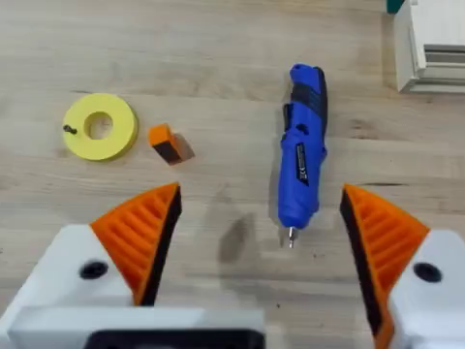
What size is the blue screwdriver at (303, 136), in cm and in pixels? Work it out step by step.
Physical span ≈ 20.3 cm
Opposite edges: (298, 231), (308, 66)
Apparent span = √((308 - 298)² + (231 - 66)²) = 165 px
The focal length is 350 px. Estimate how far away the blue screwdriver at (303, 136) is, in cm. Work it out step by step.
Depth = focal length × physical span / apparent span = 350 × 20.3 / 165 = 43.1 cm
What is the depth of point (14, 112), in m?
0.464
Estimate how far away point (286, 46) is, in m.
0.485
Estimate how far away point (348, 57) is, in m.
0.481
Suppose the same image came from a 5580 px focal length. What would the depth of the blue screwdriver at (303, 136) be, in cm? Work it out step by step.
Depth = focal length × physical span / apparent span = 5580 × 20.3 / 165 = 686.5 cm
